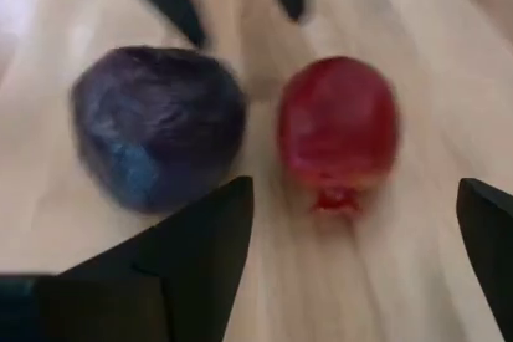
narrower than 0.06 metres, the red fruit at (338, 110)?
yes
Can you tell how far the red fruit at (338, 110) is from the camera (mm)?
The camera is 126 millimetres from the red fruit at (338, 110).
